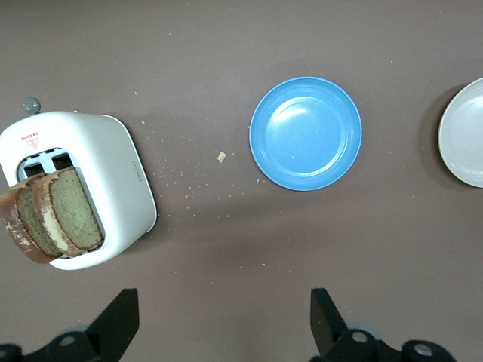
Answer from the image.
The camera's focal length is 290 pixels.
Measured from the camera's view, what's the offset of the blue plate located at (306,127) from the toaster located at (47,142) in left/right, up/down and forward/back? Report lengths in mm.

Right by 372 mm, up by 46 mm, forward by 139 mm.

Can you confirm whether the blue plate located at (306,127) is wider than 400 mm? Yes or no?

No.

